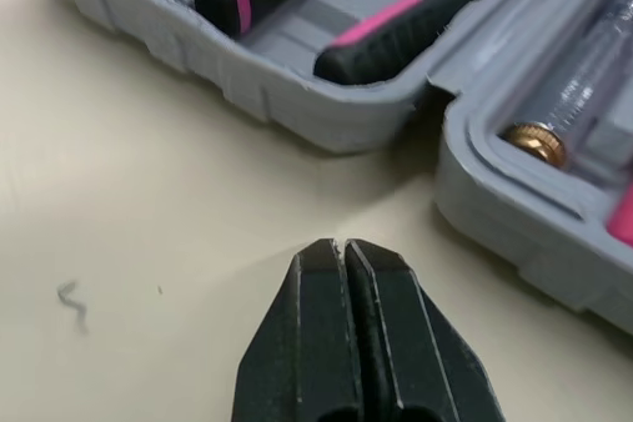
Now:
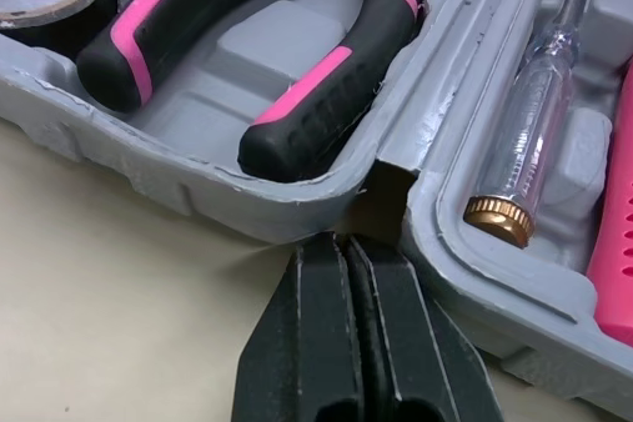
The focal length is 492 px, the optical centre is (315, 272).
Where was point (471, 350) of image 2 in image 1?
on the gripper
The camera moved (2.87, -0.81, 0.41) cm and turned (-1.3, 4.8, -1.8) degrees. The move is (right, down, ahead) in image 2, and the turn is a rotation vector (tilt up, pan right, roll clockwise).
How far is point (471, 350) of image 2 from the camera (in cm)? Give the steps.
In image 1: it moves with the camera, so can't triangulate
Depth by eye: about 6.4 cm
